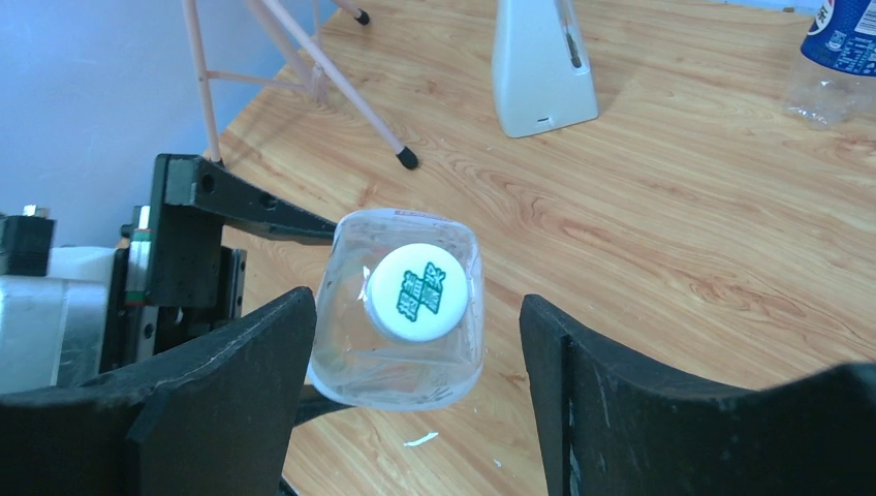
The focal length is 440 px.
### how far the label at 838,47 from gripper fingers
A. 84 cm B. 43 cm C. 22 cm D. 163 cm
B. 43 cm

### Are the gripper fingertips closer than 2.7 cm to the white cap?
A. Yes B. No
A. Yes

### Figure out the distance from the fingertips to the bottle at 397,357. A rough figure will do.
2 cm

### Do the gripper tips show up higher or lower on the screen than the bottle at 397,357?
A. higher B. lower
A. higher

